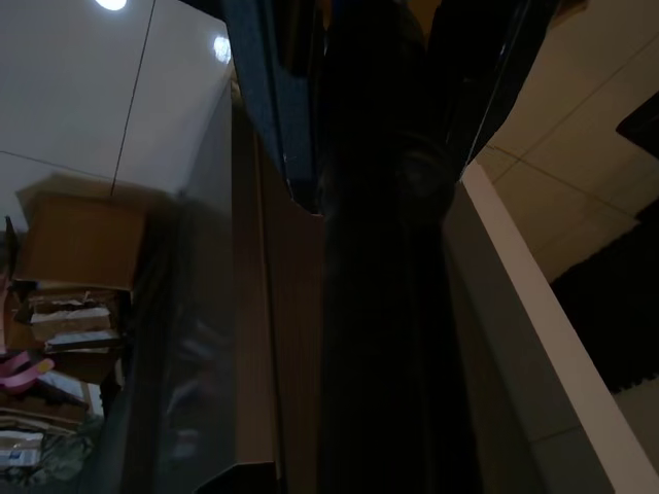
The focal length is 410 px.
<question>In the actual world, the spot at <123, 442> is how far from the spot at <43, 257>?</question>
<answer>46.8 centimeters</answer>
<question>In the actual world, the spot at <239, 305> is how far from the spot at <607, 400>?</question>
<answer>63.5 centimeters</answer>
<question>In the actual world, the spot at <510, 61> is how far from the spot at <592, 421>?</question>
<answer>73.9 centimeters</answer>
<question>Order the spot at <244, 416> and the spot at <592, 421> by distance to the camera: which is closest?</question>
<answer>The spot at <244, 416></answer>
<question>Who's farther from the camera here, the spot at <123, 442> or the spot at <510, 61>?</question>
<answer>The spot at <123, 442></answer>
